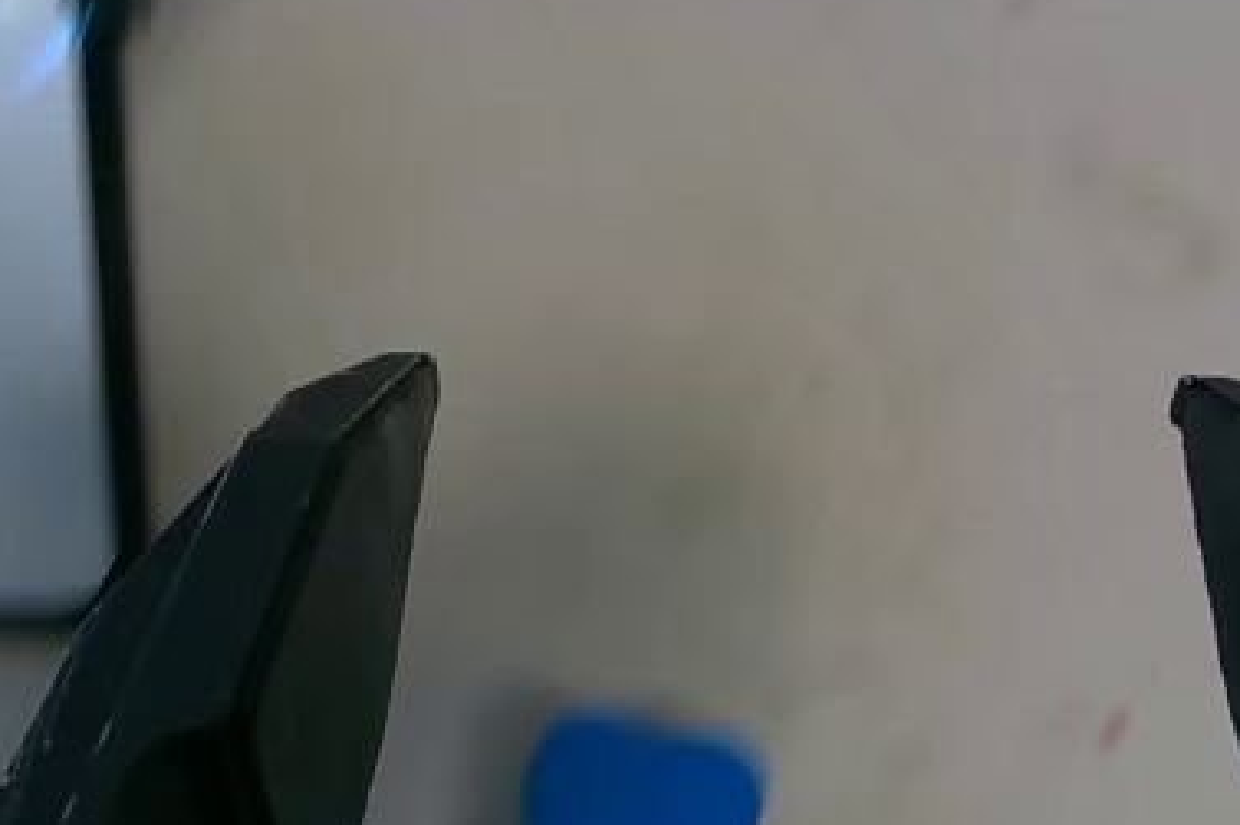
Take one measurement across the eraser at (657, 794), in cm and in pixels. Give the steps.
Physical size ≈ 3.5 cm
Opposite edges: (521, 791), (764, 798)
Size in pixels = √((764 - 521)² + (798 - 791)²) = 243 px
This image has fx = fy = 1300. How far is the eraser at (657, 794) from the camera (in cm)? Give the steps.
Depth = focal length × physical size / size in pixels = 1300 × 3.5 / 243 = 18.7 cm
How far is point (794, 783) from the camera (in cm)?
19.2
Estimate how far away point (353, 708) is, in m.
0.096
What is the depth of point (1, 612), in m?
0.196
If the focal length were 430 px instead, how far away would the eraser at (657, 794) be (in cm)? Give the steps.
Depth = focal length × physical size / size in pixels = 430 × 3.5 / 243 = 6.2 cm
